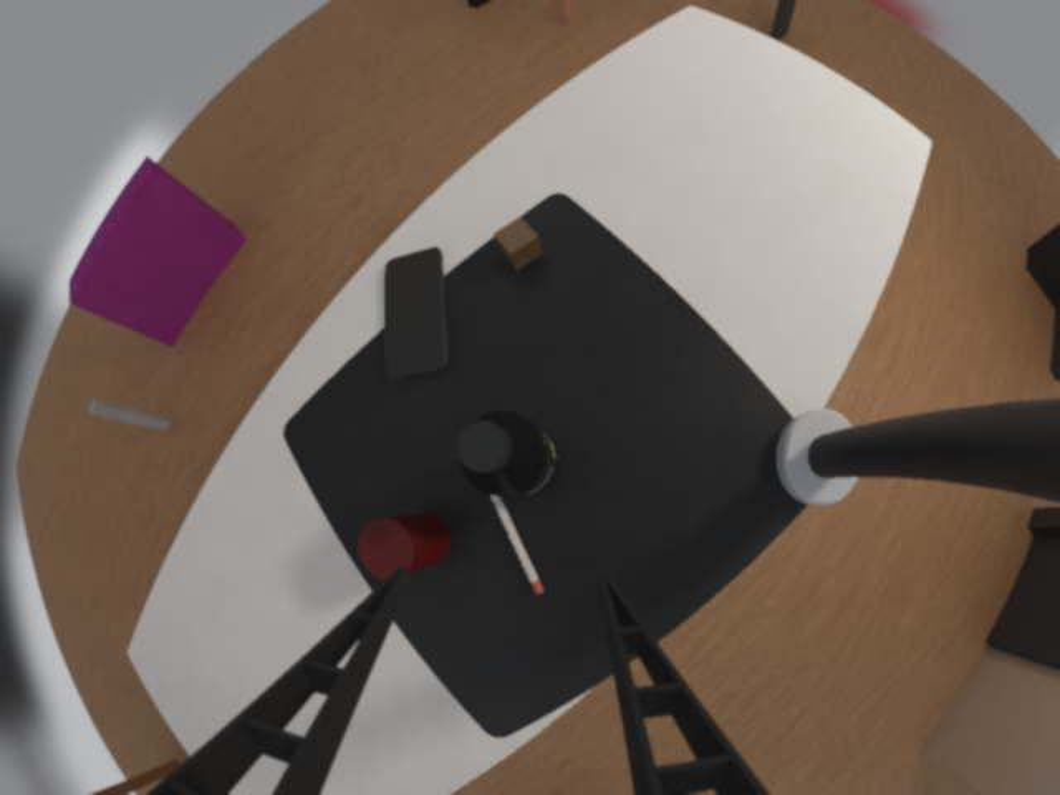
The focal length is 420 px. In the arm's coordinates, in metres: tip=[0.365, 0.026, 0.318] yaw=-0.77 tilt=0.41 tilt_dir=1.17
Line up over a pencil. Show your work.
Pencil: pixel (517, 545)
Spot straight below the gripper: (567, 521)
Offset right in the picture ≈ -0.043 m
Offset up in the picture ≈ -0.023 m
Picture right, in the arm's axes = (cos(yaw), sin(yaw)) = (cos(-0.77), sin(-0.77)) = (0.718, -0.696)
Picture up, in the arm's axes = (-sin(yaw), cos(yaw)) = (0.696, 0.718)
Move = offset right · picture right + offset up · picture up = -0.043 · (0.718, -0.696) + (-0.023) · (0.696, 0.718) = (-0.047, 0.013) m
Target = tip + move = (0.365, 0.026) + (-0.047, 0.013) = (0.318, 0.039) m
Length of the move = √((-0.047)² + 0.013²) = 0.049 m
Lined up to begin with (within 0.02 m)? 0.049 ≥ 0.02, so no
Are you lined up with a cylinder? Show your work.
Cylinder: pixel (403, 544)
Spot straight below the gripper: (567, 521)
Offset right in the picture ≈ -0.118 m
Offset up in the picture ≈ -0.019 m
Picture right, in the arm's axes = (cos(yaw), sin(yaw)) = (cos(-0.77), sin(-0.77)) = (0.718, -0.696)
Picture up, in the arm's axes = (-sin(yaw), cos(yaw)) = (0.696, 0.718)
Move = offset right · picture right + offset up · picture up = -0.118 · (0.718, -0.696) + (-0.019) · (0.696, 0.718) = (-0.098, 0.068) m
Target = tip + move = (0.365, 0.026) + (-0.098, 0.068) = (0.267, 0.094) m
Length of the move = √((-0.098)² + 0.068²) = 0.119 m
Lined up (within 0.02 m)? 0.119 ≥ 0.02, so no
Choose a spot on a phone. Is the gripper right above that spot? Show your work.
Phone: pixel (414, 315)
Spot straight below the gripper: (567, 521)
Offset right in the picture ≈ -0.160 m
Offset up in the picture ≈ 0.204 m
Picture right, in the arm's axes = (cos(yaw), sin(yaw)) = (cos(-0.77), sin(-0.77)) = (0.718, -0.696)
Picture up, in the arm's axes = (-sin(yaw), cos(yaw)) = (0.696, 0.718)
Move = offset right · picture right + offset up · picture up = -0.160 · (0.718, -0.696) + 0.204 · (0.696, 0.718) = (0.027, 0.258) m
Target = tip + move = (0.365, 0.026) + (0.027, 0.258) = (0.392, 0.284) m
Length of the move = √(0.027² + 0.258²) = 0.259 m
Lined up (within 0.02 m)? 0.259 ≥ 0.02, so no
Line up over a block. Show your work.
Block: pixel (519, 242)
Spot straight below the gripper: (567, 521)
Offset right in the picture ≈ -0.045 m
Offset up in the picture ≈ 0.264 m
Picture right, in the arm's axes = (cos(yaw), sin(yaw)) = (cos(-0.77), sin(-0.77)) = (0.718, -0.696)
Picture up, in the arm's axes = (-sin(yaw), cos(yaw)) = (0.696, 0.718)
Move = offset right · picture right + offset up · picture up = -0.045 · (0.718, -0.696) + 0.264 · (0.696, 0.718) = (0.151, 0.221) m
Target = tip + move = (0.365, 0.026) + (0.151, 0.221) = (0.516, 0.247) m
Length of the move = √(0.151² + 0.221²) = 0.268 m
Lined up to begin with (within 0.02 m)? 0.268 ≥ 0.02, so no
